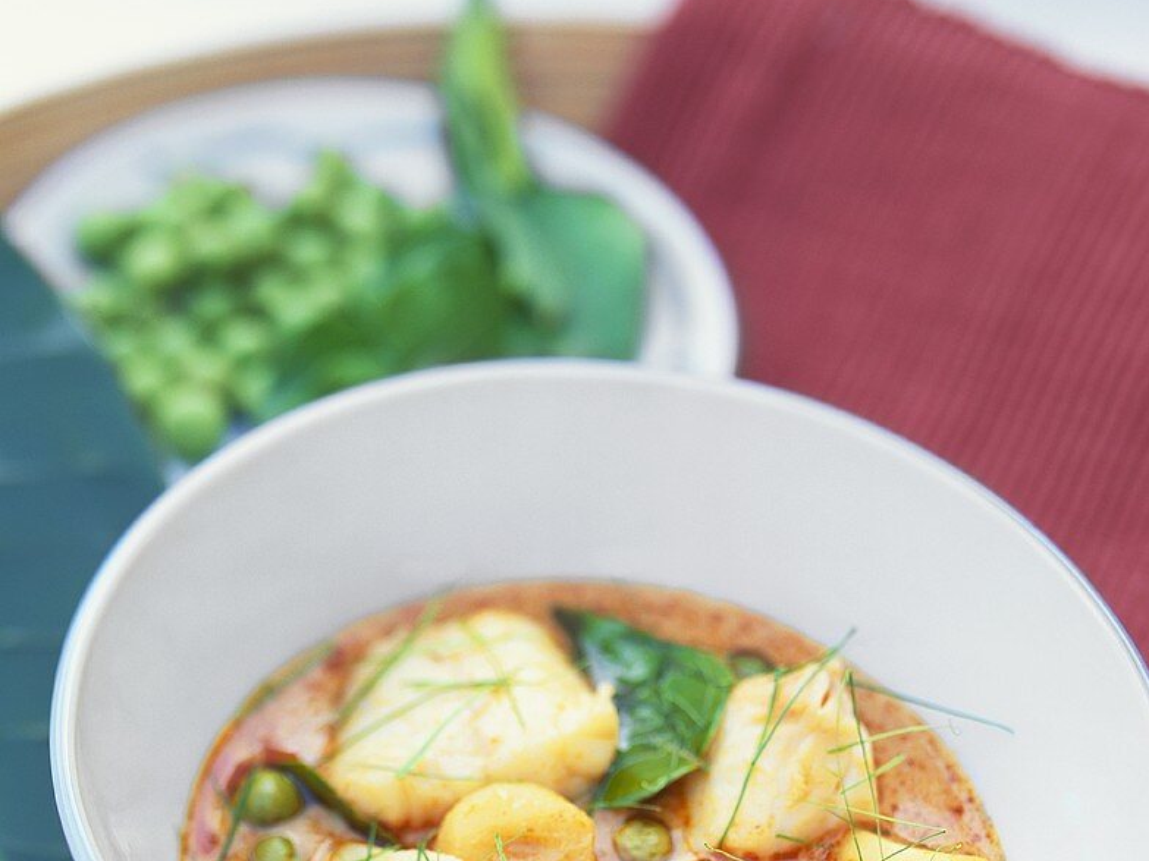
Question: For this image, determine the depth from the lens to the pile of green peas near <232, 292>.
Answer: ~535 mm

